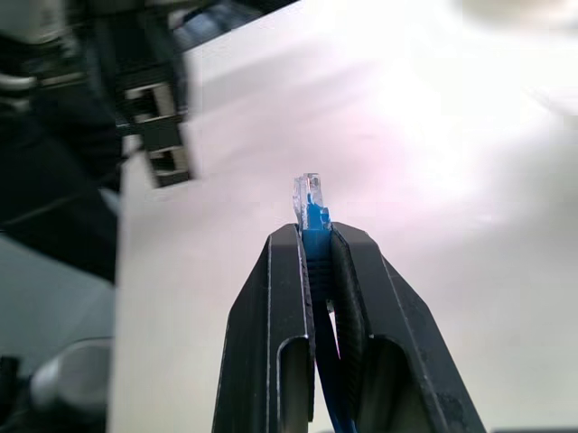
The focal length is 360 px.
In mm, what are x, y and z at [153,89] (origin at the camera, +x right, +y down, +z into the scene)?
(-46, -44, 124)

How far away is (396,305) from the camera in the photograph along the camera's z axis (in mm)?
64

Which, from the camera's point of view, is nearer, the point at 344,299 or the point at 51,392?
the point at 344,299

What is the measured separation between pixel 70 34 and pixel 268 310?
130 mm

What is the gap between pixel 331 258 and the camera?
85 millimetres

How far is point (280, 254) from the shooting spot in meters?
0.075

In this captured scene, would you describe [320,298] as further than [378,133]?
No

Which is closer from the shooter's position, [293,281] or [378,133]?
[293,281]

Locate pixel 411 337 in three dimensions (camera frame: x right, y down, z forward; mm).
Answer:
(21, 21, 60)

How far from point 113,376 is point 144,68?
217 millimetres

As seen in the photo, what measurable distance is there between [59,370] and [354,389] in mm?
427

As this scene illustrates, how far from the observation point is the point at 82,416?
0.365 m

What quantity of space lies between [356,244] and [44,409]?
1.415ft

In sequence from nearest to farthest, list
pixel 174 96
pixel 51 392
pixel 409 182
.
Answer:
pixel 174 96, pixel 409 182, pixel 51 392

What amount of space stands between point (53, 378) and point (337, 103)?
0.412 m

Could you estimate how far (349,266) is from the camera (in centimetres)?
7.4

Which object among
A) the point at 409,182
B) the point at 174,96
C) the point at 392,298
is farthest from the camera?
the point at 409,182

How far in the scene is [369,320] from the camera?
0.200 ft

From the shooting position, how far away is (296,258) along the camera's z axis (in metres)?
0.074

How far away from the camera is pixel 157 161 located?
0.475ft

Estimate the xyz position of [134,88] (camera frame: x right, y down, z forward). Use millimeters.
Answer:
(-52, -44, 122)

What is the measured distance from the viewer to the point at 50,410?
1.187 feet
